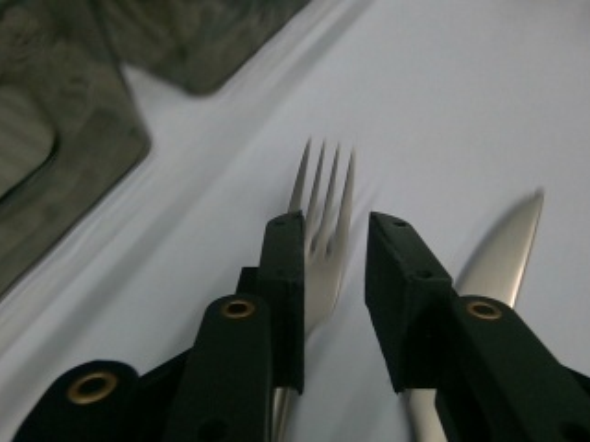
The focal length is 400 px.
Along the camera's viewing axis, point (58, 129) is 12.3 centimetres out.
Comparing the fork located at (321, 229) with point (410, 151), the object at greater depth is point (410, 151).
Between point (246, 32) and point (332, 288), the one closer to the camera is point (332, 288).
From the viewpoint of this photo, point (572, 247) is 14.7 centimetres away.
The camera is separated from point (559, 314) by 13.4 centimetres.
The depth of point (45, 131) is 12.0 centimetres.
